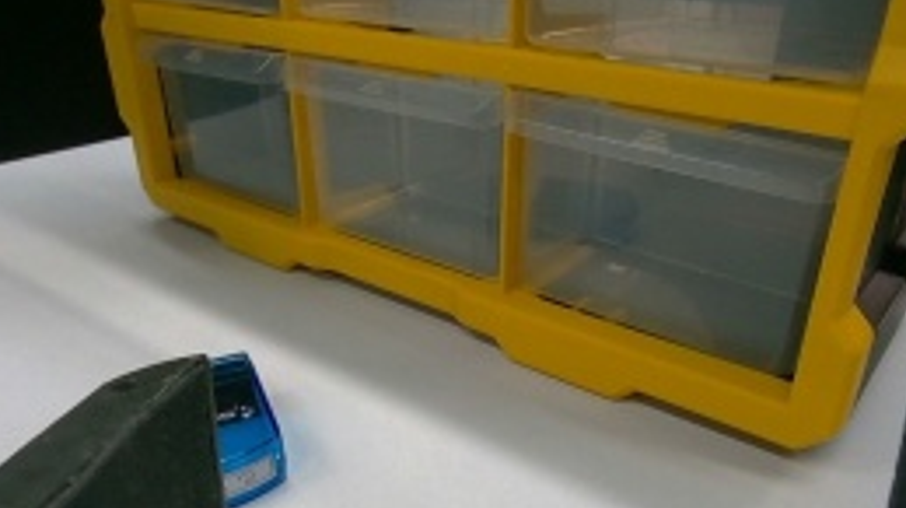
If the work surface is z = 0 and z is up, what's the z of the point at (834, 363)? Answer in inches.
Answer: roughly 1.7 inches
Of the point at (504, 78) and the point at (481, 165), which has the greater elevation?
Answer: the point at (504, 78)
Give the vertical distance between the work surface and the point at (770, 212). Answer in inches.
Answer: roughly 3.1 inches
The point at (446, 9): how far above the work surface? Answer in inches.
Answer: roughly 5.0 inches
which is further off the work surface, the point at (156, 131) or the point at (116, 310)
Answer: the point at (156, 131)
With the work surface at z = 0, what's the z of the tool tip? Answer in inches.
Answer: roughly 3.9 inches
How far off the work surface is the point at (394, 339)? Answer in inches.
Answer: roughly 0.0 inches
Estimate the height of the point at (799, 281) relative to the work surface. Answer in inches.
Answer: roughly 2.3 inches
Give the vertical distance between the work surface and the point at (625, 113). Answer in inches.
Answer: roughly 4.1 inches
